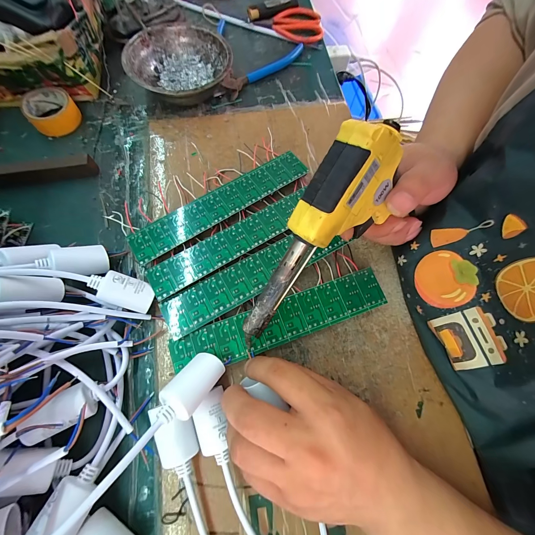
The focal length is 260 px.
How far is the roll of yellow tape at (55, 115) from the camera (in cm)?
31.5
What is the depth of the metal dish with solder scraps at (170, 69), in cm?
33.2
